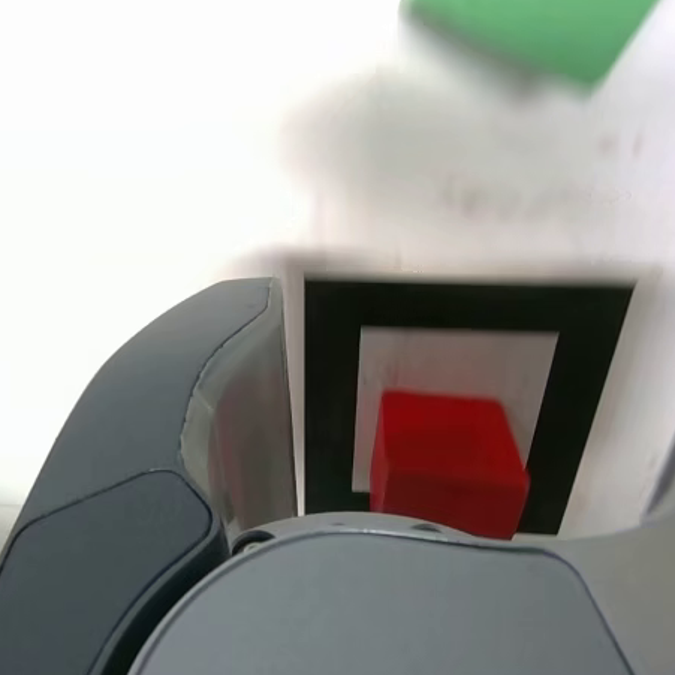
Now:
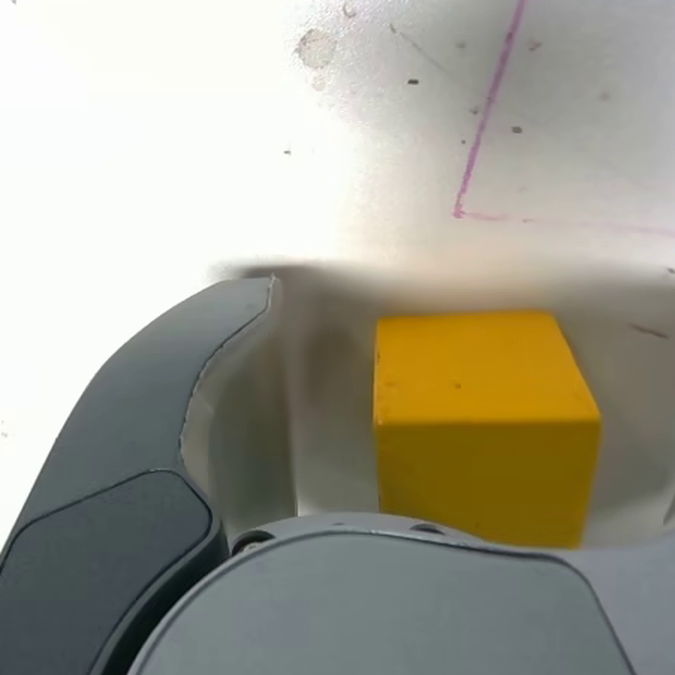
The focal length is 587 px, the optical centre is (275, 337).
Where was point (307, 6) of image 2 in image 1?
out of view
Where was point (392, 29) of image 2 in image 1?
out of view
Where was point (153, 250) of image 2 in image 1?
out of view
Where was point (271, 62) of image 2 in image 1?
out of view
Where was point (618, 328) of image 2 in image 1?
out of view
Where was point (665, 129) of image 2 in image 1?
out of view
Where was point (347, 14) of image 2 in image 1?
out of view
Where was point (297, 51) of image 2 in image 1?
out of view
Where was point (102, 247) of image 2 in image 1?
out of view
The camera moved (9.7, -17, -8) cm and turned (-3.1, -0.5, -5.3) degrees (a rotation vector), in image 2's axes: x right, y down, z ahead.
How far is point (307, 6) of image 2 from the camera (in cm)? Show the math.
In image 1: out of view, so can't triangulate
Depth ≈ 11.0 cm
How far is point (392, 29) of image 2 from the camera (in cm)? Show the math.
In image 1: out of view, so can't triangulate
Depth ≈ 11.0 cm
